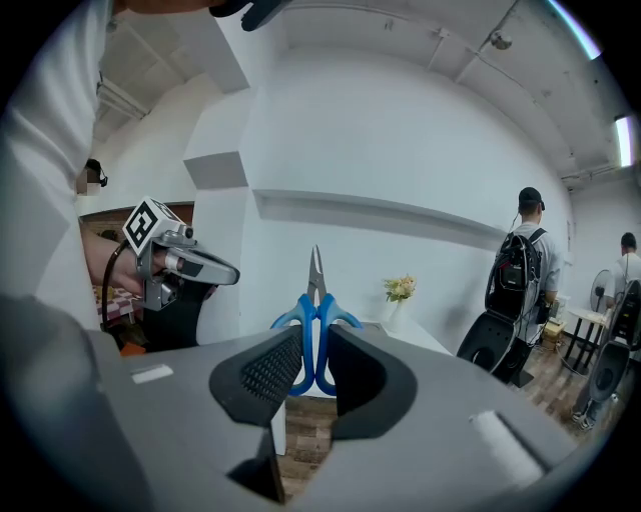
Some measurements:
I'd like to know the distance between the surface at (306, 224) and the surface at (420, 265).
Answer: 0.826 metres
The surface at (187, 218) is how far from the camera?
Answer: 1.010 metres
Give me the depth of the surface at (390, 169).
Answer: 0.760 metres
